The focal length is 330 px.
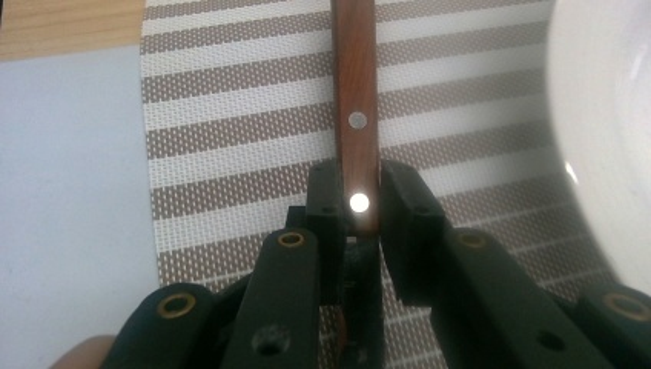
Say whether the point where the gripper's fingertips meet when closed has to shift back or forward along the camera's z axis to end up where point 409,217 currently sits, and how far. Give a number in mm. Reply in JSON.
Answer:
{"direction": "back", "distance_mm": 34}

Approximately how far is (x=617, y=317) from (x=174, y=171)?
0.13 m

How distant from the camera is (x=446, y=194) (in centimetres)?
12.6

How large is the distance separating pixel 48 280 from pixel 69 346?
0.02m

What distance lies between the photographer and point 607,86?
113 millimetres

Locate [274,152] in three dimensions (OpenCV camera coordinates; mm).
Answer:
(-20, -12, 127)

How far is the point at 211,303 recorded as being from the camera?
0.06m

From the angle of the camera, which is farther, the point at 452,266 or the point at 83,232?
the point at 83,232

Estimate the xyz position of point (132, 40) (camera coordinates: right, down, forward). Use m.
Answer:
(-0.089, -0.066, 0.152)

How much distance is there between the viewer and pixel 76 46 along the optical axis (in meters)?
0.15

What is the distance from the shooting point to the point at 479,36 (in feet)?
0.48

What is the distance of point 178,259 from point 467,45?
145 mm

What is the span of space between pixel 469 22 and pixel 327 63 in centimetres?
6.8

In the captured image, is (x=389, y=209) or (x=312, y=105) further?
(x=312, y=105)

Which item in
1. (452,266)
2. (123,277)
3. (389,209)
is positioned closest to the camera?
(452,266)

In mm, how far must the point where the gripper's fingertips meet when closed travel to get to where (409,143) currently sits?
35

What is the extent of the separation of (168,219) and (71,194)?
37 mm

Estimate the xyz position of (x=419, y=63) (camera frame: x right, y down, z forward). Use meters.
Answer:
(0.040, -0.051, 0.141)

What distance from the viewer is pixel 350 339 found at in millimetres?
91

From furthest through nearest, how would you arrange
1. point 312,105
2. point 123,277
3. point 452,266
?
point 312,105 → point 123,277 → point 452,266

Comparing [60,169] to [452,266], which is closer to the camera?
[452,266]

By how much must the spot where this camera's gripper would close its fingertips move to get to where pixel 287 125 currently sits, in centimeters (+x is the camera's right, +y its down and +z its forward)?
(-2.5, -2.5, 1.9)

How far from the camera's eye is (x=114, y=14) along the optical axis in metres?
0.16

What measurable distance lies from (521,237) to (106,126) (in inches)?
6.41

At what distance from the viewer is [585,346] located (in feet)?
0.15

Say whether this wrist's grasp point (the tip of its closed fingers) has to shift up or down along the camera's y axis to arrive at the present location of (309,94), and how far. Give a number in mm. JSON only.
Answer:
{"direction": "up", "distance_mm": 38}

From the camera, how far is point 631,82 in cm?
12.4
